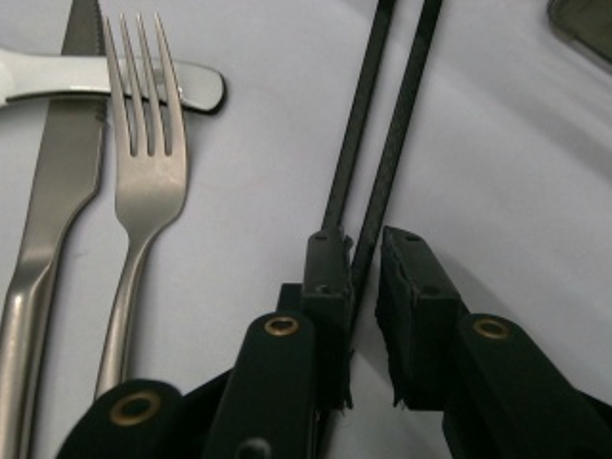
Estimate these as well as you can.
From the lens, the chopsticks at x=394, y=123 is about 126 mm away.
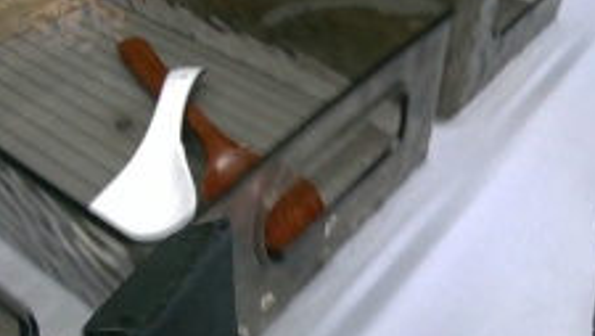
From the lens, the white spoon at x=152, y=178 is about 247 mm away.
